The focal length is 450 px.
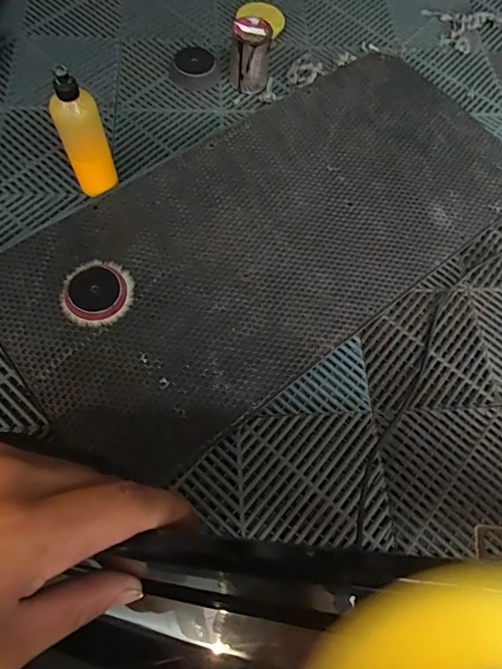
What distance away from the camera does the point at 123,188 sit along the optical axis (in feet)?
2.57

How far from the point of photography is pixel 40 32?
0.94 meters

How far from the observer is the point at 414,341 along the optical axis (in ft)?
2.31

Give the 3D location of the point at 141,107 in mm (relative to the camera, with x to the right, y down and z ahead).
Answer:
(-212, -441, 865)

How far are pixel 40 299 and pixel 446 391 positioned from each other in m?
0.63

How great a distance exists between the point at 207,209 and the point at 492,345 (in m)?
0.52

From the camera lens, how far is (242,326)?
0.68 metres

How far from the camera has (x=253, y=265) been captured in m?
0.73

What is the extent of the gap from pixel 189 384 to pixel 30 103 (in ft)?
2.14

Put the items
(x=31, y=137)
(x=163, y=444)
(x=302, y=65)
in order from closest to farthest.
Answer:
1. (x=163, y=444)
2. (x=31, y=137)
3. (x=302, y=65)

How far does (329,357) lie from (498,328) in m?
0.29

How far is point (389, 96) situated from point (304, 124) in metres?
0.19

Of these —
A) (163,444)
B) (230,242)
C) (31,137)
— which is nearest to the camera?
(163,444)

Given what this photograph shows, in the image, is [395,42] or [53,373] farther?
[395,42]

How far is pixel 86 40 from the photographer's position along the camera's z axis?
922 millimetres

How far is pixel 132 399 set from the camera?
2.037 feet

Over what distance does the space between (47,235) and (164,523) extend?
2.191ft

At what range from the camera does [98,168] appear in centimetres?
73.5

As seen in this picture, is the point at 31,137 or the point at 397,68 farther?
the point at 397,68

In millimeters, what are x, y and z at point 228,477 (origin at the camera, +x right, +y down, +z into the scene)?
(-31, 195, 609)

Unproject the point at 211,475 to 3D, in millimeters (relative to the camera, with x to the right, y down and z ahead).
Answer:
(-54, 192, 608)

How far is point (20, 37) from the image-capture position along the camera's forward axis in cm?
93.2

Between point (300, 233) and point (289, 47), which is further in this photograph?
point (289, 47)
